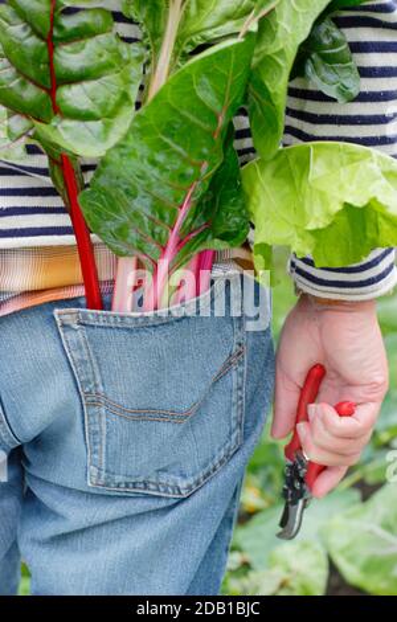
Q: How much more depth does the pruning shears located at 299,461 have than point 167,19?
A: roughly 11.4 in
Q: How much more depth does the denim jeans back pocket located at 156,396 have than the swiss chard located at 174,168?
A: roughly 6.1 in
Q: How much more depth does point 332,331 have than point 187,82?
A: roughly 10.2 in
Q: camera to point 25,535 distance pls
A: roughly 46.4 in
